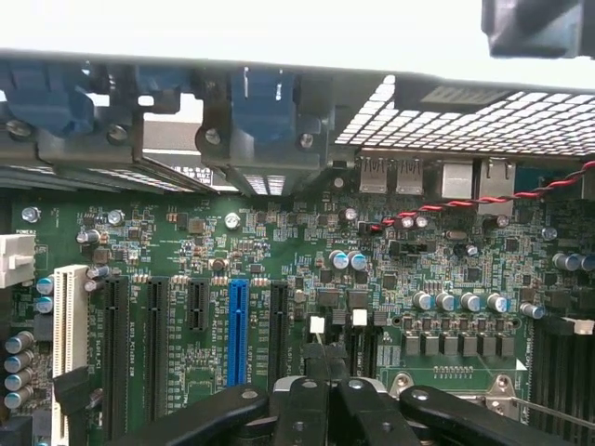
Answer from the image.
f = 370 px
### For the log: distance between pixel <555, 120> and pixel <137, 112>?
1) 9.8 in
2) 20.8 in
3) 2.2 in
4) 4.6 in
4)

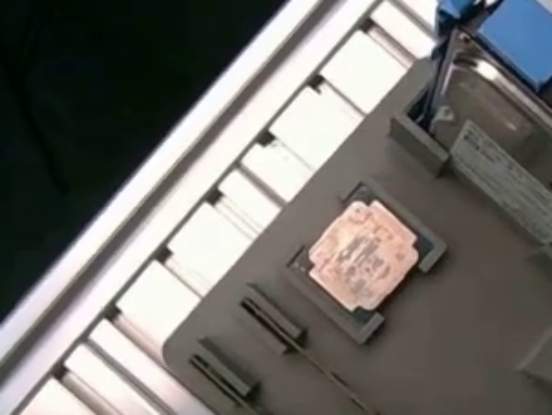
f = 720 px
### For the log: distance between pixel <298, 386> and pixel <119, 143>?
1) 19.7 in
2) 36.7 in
2)

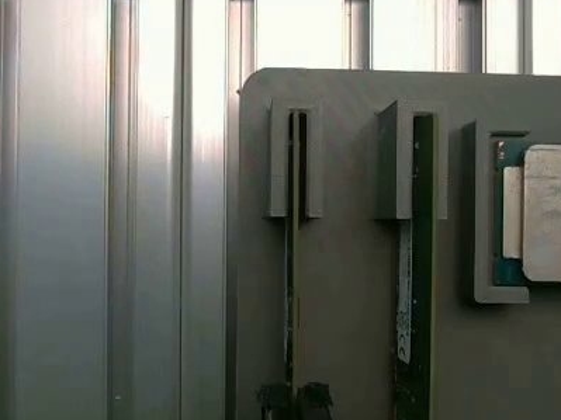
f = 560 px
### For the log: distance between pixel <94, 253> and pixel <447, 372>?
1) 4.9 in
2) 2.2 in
1)

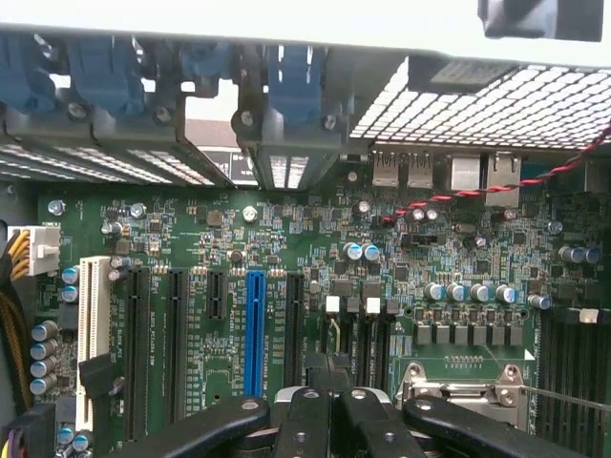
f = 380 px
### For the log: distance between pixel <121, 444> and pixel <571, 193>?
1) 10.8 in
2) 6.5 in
1)

